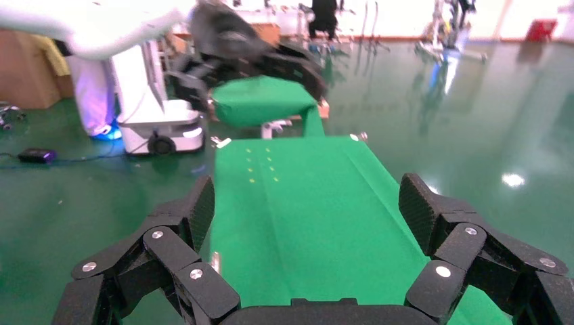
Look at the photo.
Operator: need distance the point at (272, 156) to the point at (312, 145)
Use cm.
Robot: ~16.8 cm
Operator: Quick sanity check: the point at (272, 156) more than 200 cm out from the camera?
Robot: no
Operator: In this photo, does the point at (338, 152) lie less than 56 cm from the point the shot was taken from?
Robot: no
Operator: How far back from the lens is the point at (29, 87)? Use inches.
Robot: ~92.7 in
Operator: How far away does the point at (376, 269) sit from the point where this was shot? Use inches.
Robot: ~26.3 in
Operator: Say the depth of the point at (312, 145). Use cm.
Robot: ~114.2 cm
